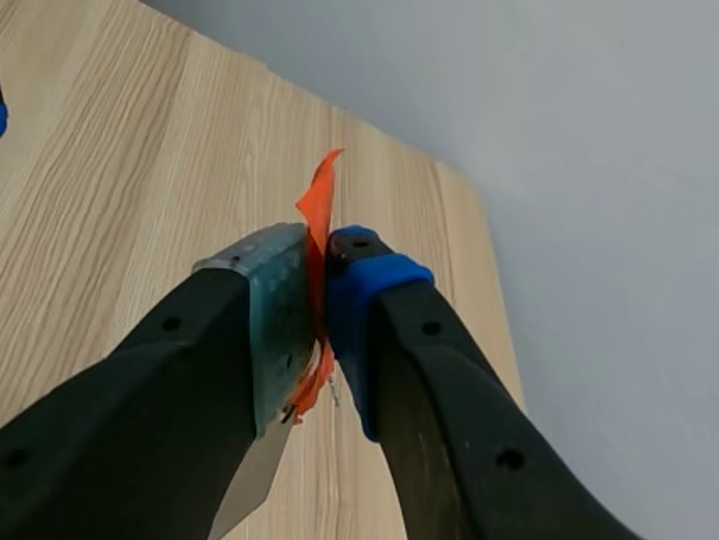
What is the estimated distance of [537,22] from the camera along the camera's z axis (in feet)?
2.335

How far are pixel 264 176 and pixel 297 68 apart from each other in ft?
1.068

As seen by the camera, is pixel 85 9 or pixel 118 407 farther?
pixel 85 9

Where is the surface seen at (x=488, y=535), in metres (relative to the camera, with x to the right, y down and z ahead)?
(0.011, 0.023, 0.058)

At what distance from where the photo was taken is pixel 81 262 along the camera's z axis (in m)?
0.458

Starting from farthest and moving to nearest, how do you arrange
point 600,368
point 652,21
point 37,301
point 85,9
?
point 600,368, point 652,21, point 85,9, point 37,301

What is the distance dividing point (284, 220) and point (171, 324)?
0.510 metres

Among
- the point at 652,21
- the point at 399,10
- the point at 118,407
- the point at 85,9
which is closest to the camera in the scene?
the point at 118,407

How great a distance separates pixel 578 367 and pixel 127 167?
2.043ft

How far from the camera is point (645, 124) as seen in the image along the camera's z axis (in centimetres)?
70.4

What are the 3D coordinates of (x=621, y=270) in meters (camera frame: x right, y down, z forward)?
(0.317, 0.001, 0.787)

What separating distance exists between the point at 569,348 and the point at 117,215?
605 mm

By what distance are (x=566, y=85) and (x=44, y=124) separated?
20.89 inches

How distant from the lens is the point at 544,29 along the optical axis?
71.1 centimetres

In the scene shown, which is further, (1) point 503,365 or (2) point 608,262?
(2) point 608,262

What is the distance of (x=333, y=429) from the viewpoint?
498 mm

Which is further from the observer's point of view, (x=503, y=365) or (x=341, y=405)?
(x=503, y=365)

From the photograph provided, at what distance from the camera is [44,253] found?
445mm

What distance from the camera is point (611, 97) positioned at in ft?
2.324

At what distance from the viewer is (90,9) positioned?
60.7 cm

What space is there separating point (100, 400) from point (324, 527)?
1.334 ft

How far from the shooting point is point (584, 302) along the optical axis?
0.828 metres

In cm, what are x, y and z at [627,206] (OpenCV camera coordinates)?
(31.1, -7.4, 75.2)
